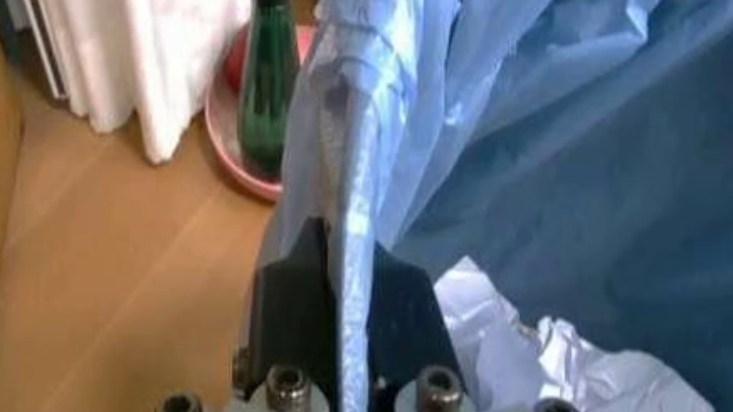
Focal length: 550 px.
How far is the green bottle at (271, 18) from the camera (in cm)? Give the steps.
True size ~ 4.4 cm
Endpoints: (252, 17), (294, 21)
Size in the image = sqrt((294 - 252)**2 + (21 - 17)**2) = 42 px
Depth = focal length * true size / size in the image = 550 * 4.4 / 42 = 57.6 cm
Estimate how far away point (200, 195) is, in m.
0.650
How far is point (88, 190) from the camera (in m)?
0.655
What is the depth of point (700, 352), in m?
0.239
